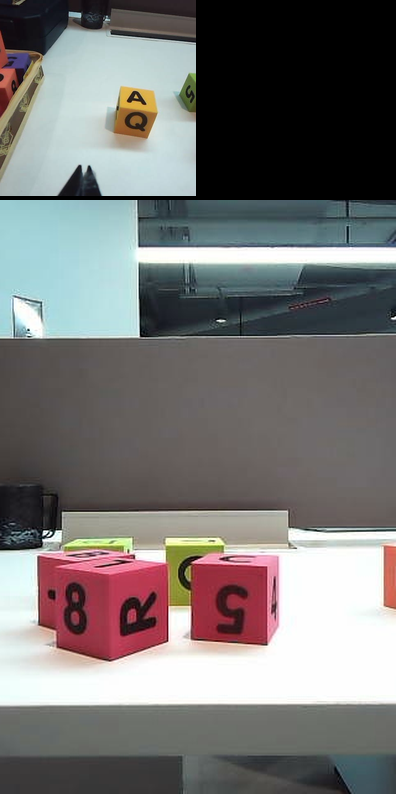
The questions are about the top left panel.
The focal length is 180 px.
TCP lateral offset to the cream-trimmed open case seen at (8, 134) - left: 10.3cm
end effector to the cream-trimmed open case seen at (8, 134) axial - 10.9cm
